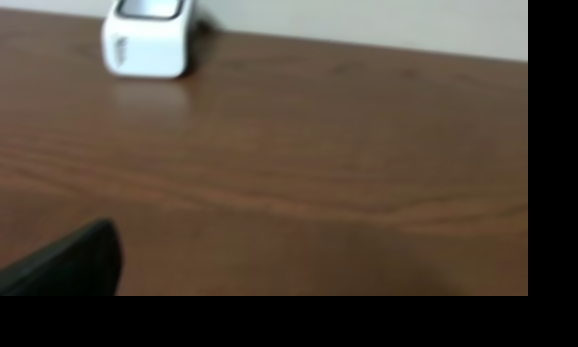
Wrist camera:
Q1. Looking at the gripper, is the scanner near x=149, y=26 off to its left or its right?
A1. left

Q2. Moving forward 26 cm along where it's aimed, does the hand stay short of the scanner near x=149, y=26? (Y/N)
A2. Y

